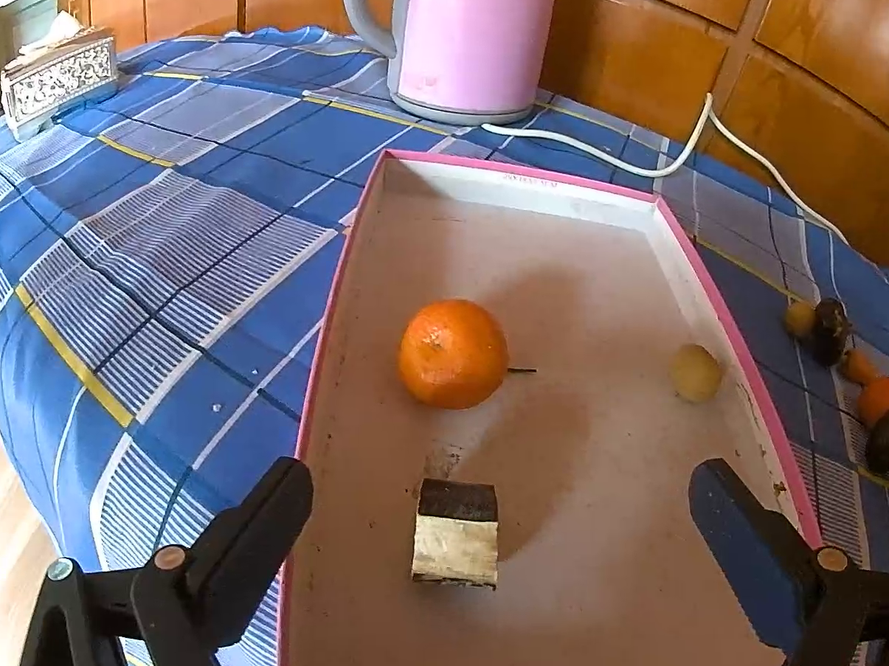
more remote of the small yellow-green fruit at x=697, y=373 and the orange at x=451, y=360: small yellow-green fruit
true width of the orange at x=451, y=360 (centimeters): 4.0
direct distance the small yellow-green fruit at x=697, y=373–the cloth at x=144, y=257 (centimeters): 30.1
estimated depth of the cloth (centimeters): 19.9
